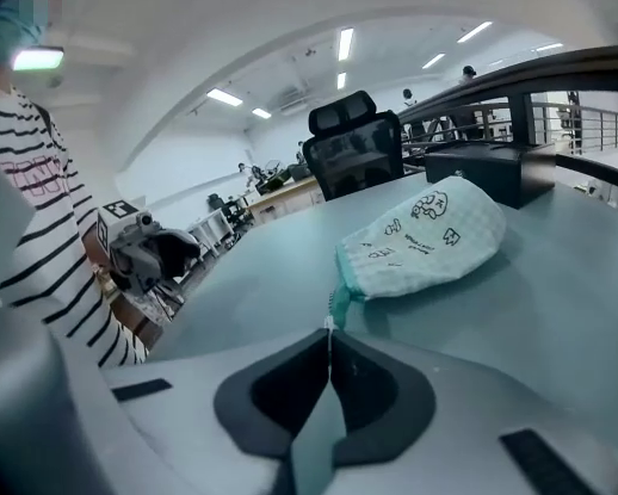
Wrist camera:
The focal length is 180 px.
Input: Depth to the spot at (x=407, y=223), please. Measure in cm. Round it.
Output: Approximately 19 cm.
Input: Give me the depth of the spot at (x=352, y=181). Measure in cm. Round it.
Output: Approximately 91 cm.
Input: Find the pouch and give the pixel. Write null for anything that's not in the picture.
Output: (x=422, y=240)
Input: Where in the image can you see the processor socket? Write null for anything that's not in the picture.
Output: null
